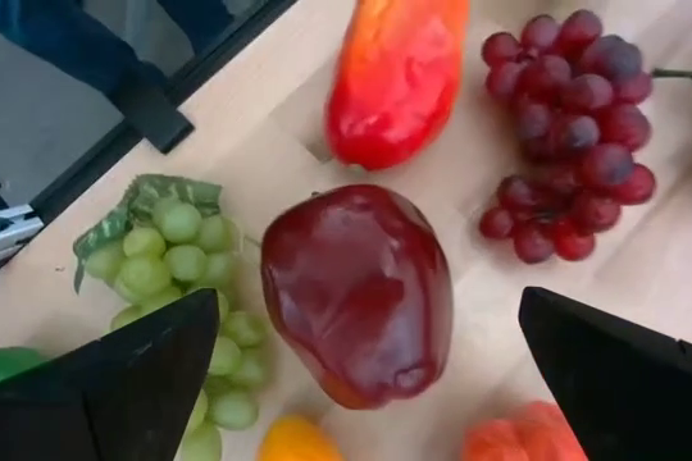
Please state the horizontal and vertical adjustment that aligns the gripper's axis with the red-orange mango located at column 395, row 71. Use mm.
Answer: 19 mm to the right, then 58 mm up
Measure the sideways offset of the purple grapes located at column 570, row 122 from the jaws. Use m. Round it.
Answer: 0.09 m to the right
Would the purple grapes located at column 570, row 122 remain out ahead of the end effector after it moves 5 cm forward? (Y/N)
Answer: Y
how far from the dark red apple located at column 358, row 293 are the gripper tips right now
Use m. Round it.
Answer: 0.04 m
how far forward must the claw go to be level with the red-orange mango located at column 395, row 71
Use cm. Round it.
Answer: 10 cm
